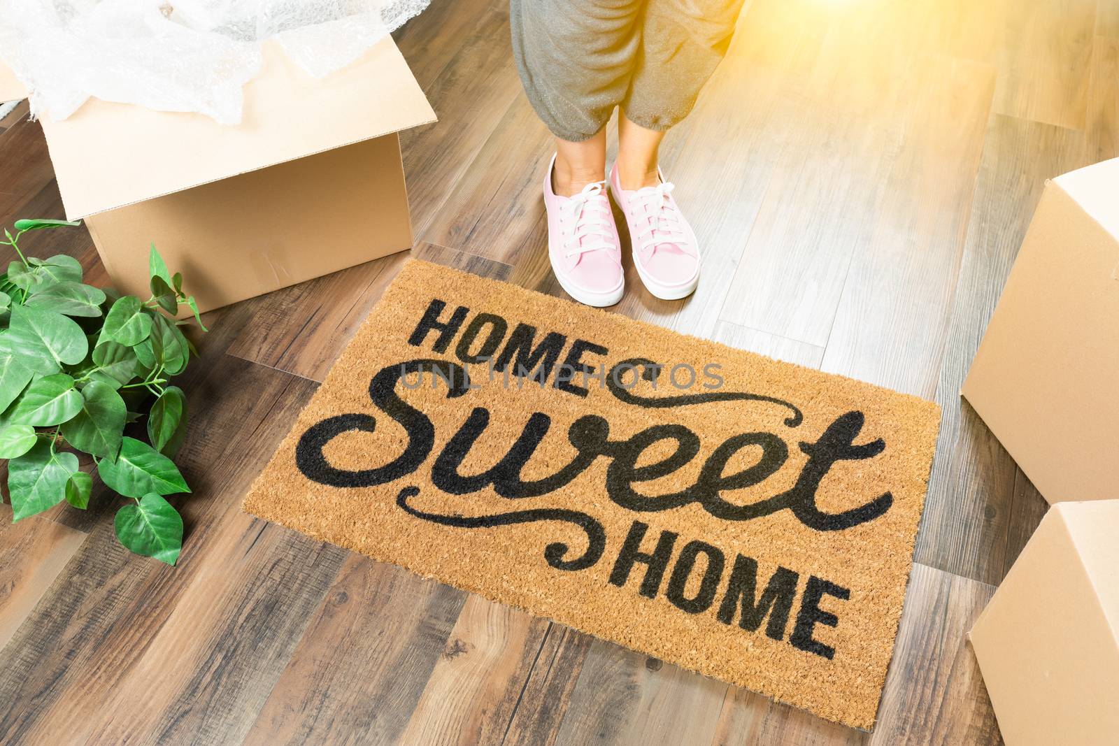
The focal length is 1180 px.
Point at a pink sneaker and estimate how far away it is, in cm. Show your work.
Pixel: (585, 244)
Edge pixels: (554, 156), (602, 305)
Size in the image = √((602 - 554)² + (305 - 156)²) = 157 px
True size ≈ 20.9 cm
Distance from the camera = focal length · true size / size in the image = 1180 · 20.9 / 157 = 157.1 cm
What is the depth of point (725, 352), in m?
1.502
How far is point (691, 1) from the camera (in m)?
1.331
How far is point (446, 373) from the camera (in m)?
1.469
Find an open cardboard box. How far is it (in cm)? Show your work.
Pixel: (246, 178)
Edge pixels: (68, 212), (434, 117)
Size in the image = √((434 - 68)² + (212 - 117)²) = 378 px
True size ≈ 44.0 cm
Distance from the camera = focal length · true size / size in the image = 1180 · 44.0 / 378 = 137.4 cm
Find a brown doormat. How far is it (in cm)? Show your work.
Pixel: (620, 484)
Edge pixels: (318, 395), (906, 568)
Size in the image = √((906 - 318)² + (568 - 395)²) = 613 px
True size ≈ 71.7 cm
Distance from the camera = focal length · true size / size in the image = 1180 · 71.7 / 613 = 138.0 cm
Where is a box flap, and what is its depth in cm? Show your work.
Pixel: (221, 151)
Edge pixels: (56, 171), (419, 87)
Size in the image = √((419 - 56)² + (171 - 87)²) = 373 px
True size ≈ 41.4 cm
Distance from the camera = focal length · true size / size in the image = 1180 · 41.4 / 373 = 131.0 cm
